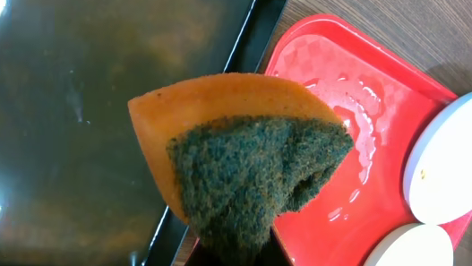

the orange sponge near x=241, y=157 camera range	0.065 m
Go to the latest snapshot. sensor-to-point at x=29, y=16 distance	0.166 m
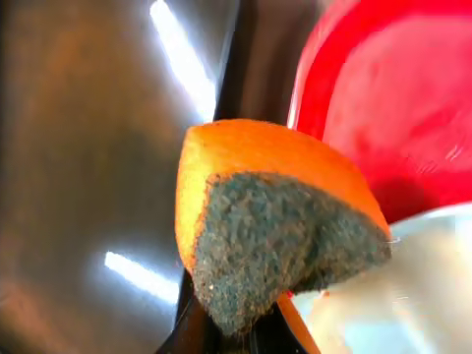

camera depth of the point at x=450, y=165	0.125 m
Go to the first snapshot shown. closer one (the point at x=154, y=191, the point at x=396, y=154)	The point at x=154, y=191
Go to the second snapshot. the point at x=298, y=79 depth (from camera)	0.133 m
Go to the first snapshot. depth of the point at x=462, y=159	0.367 m
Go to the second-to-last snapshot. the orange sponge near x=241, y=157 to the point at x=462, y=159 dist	0.421 m
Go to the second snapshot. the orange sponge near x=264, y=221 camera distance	0.064 m
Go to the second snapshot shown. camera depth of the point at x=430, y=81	0.125 m
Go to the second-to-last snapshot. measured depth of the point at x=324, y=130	0.074 m
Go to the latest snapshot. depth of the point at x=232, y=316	0.063 m
